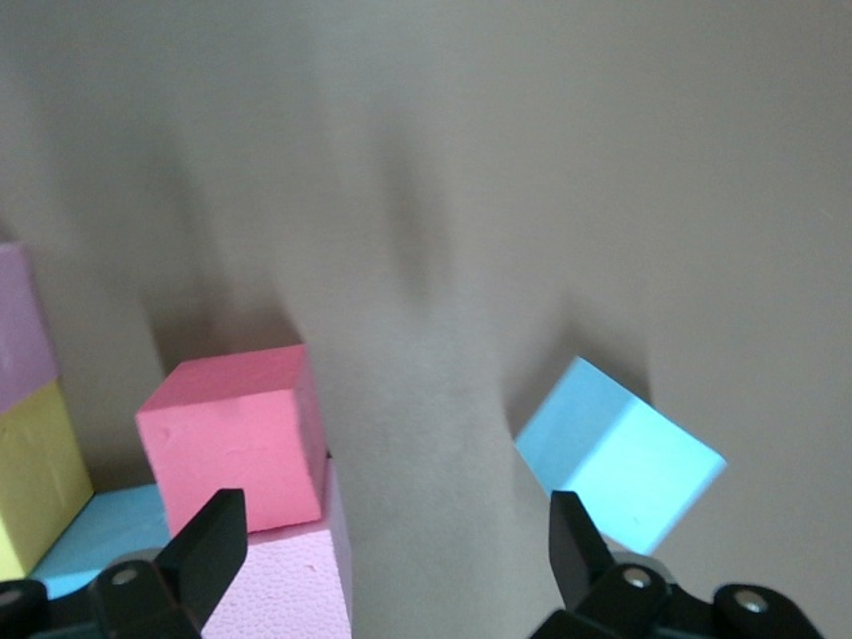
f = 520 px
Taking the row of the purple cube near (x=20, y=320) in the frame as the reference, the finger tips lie below it.
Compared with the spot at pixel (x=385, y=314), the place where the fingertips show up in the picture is lower.
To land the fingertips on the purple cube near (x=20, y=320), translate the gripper 162 millimetres to the left, 60 millimetres up and 56 millimetres forward.
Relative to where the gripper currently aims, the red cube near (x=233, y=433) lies 65 millimetres to the left and 18 millimetres up.
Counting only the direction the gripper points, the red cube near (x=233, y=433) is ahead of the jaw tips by 34 millimetres.
